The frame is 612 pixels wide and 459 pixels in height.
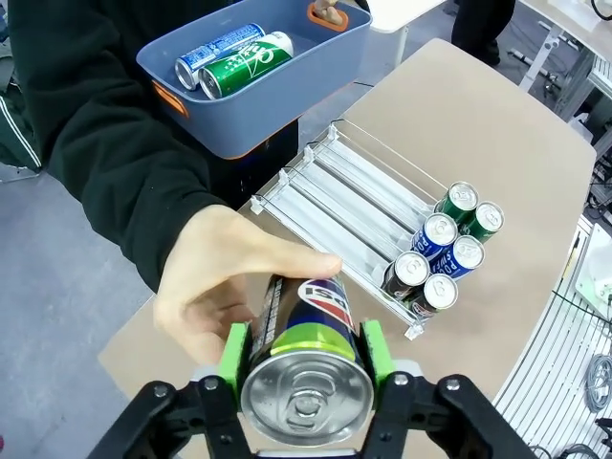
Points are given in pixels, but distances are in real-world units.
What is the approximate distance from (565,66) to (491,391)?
3128 millimetres

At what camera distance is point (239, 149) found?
405mm

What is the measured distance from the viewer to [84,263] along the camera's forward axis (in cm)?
151.2

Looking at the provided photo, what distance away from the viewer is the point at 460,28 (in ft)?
6.001

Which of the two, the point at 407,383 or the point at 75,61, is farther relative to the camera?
the point at 75,61

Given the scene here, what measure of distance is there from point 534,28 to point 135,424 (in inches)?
151.61

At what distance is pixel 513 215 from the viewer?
641 millimetres

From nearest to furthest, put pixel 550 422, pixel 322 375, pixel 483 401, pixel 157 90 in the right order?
pixel 483 401 → pixel 322 375 → pixel 157 90 → pixel 550 422

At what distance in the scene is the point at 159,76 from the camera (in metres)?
0.389

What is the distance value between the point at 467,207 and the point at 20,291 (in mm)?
2118

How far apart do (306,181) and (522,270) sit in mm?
474

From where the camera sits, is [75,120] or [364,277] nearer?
[75,120]

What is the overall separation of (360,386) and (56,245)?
2.007 m

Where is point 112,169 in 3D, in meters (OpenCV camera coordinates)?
(-0.183, -0.058, 0.284)

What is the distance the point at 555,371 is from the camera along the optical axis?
0.628m

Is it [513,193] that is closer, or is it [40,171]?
[513,193]

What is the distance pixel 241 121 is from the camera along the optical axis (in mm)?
365

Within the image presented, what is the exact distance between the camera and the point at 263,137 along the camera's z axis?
41.9 centimetres

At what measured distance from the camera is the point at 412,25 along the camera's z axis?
2274 millimetres

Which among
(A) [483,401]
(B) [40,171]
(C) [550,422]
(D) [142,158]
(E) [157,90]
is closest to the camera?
(A) [483,401]

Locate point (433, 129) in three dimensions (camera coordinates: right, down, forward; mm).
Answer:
(287, -232, 722)

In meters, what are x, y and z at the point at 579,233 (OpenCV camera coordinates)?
(0.785, 0.006, 0.768)

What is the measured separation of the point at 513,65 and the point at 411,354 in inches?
103.22
